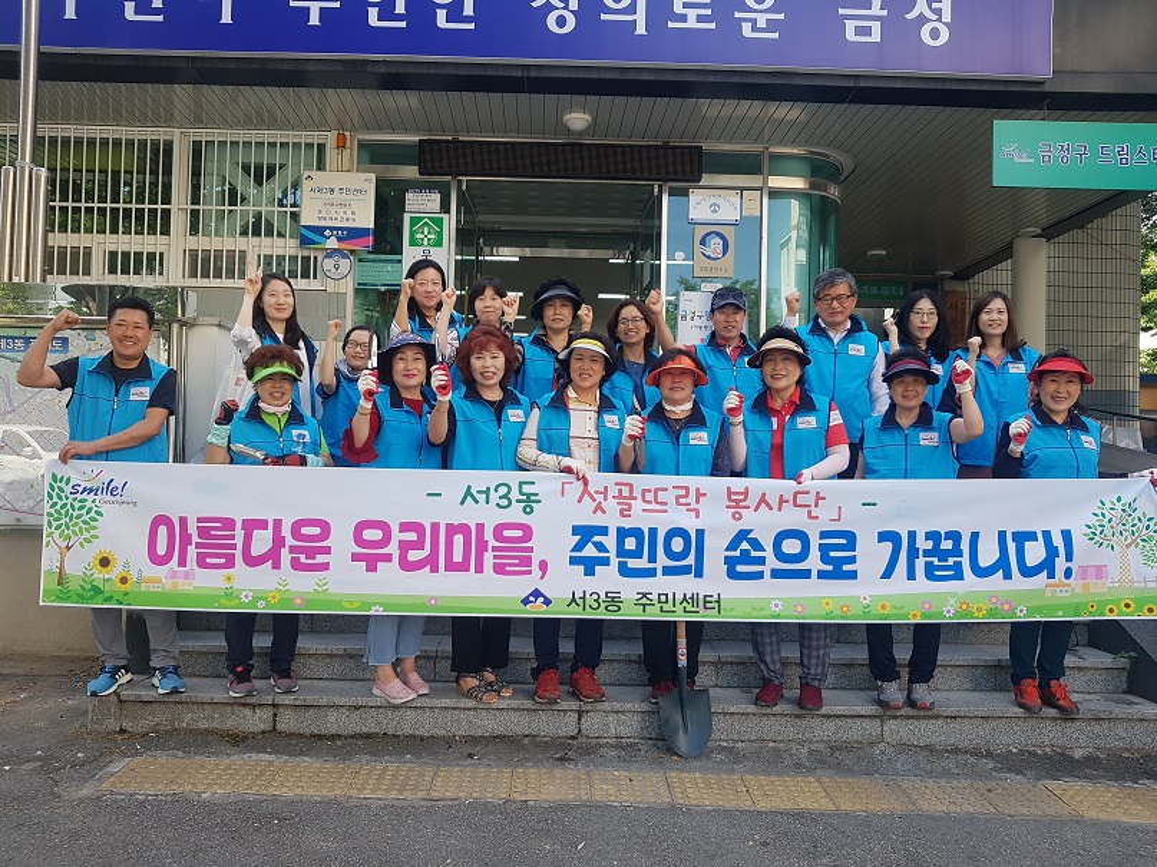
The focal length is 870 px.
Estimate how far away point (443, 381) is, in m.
3.67
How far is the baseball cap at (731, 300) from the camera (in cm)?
407.0
